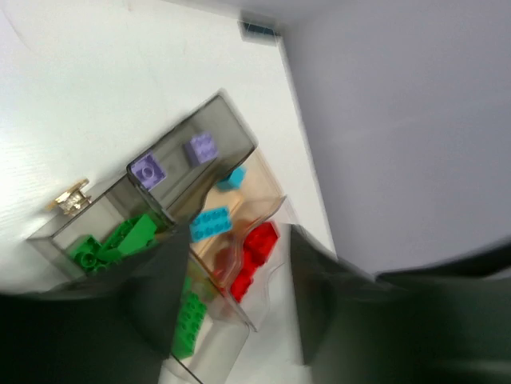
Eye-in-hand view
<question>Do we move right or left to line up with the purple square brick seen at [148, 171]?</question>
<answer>left</answer>
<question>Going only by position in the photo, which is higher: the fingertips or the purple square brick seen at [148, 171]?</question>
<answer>the purple square brick seen at [148, 171]</answer>
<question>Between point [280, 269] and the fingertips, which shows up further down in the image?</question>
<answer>point [280, 269]</answer>
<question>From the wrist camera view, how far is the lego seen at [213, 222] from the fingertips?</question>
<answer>23.6 centimeters</answer>
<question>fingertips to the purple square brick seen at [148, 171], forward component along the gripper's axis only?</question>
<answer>14.3 centimeters</answer>
